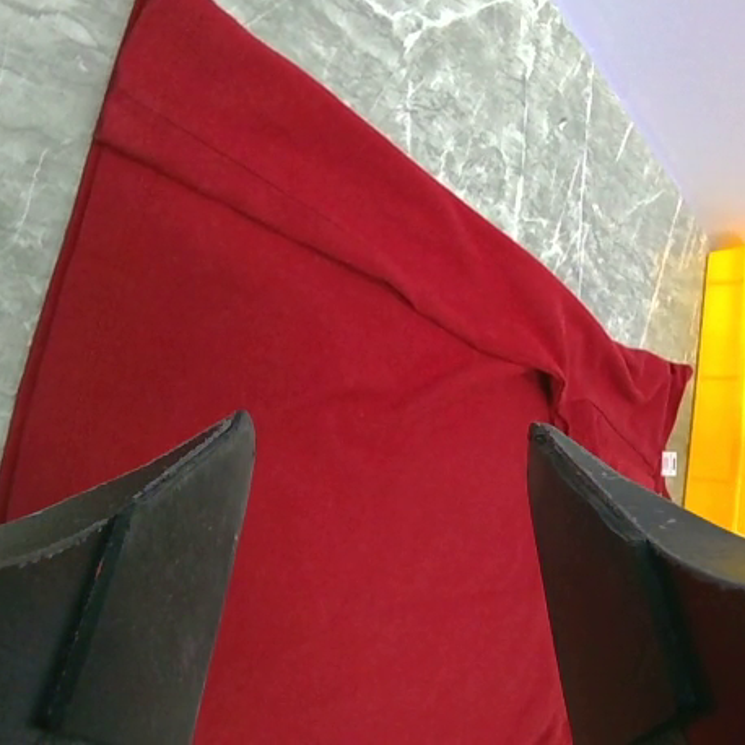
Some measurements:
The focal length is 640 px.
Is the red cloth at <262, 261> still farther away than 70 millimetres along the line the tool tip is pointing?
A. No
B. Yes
B.
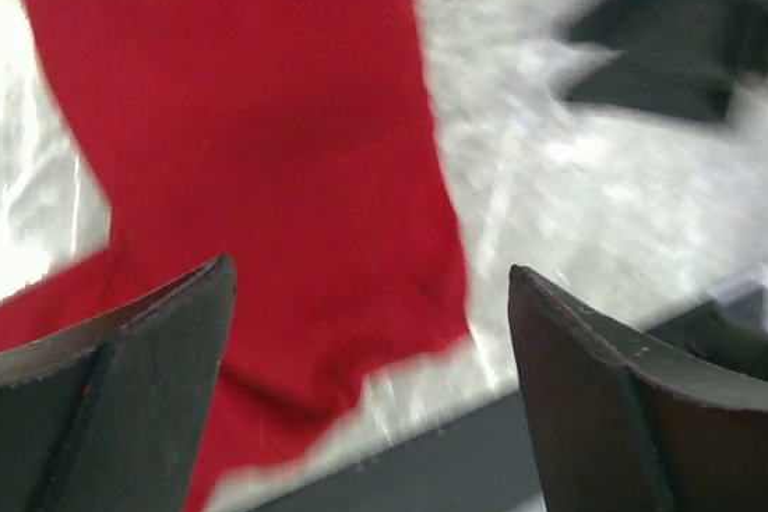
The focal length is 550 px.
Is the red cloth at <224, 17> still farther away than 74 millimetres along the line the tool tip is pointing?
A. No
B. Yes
B.
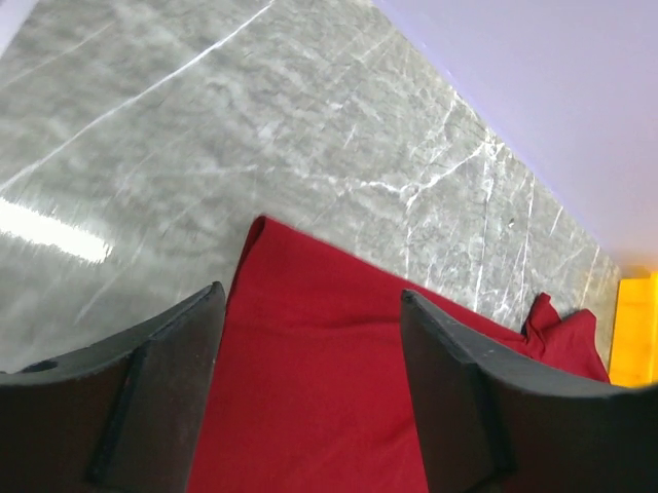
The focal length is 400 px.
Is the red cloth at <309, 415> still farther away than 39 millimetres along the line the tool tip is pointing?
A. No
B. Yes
A.
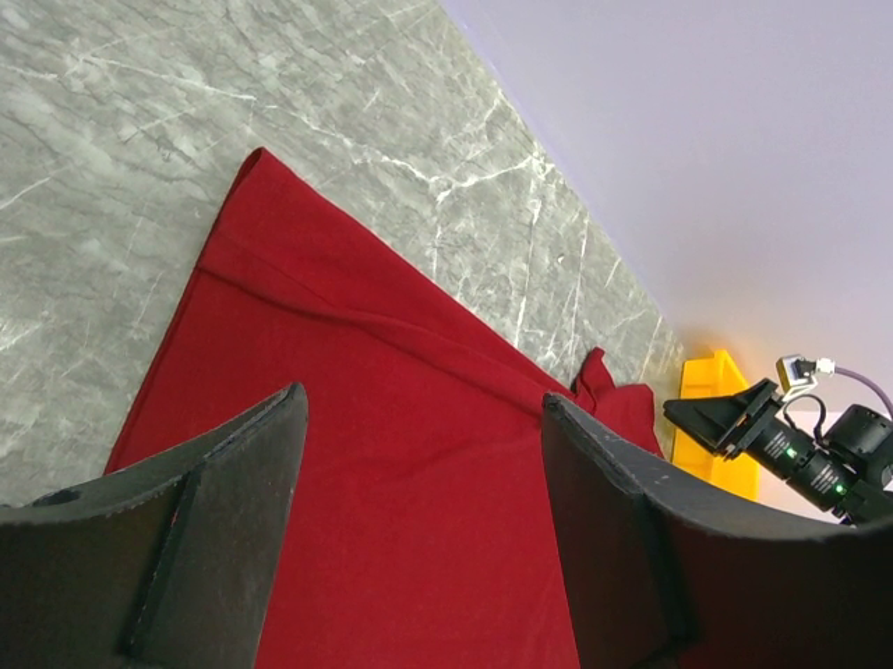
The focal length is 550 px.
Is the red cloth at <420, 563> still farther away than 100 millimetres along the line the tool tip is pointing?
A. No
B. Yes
A.
